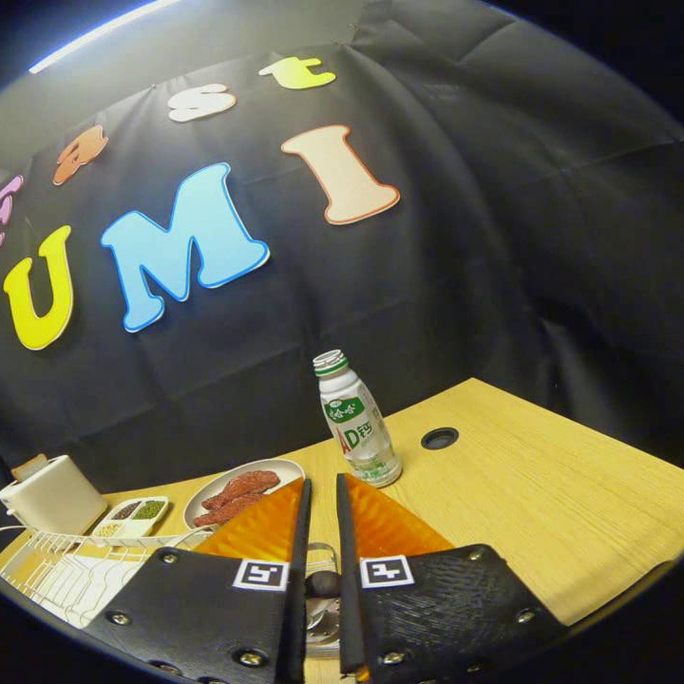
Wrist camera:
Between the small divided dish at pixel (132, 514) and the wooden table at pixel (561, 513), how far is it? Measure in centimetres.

64.4 cm.

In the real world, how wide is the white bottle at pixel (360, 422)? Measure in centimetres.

5.8 cm.

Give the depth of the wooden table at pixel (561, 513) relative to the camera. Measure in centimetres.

17.7 cm.

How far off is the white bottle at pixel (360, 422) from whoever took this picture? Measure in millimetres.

321 mm.

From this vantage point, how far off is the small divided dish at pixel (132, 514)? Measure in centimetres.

42.1 cm.

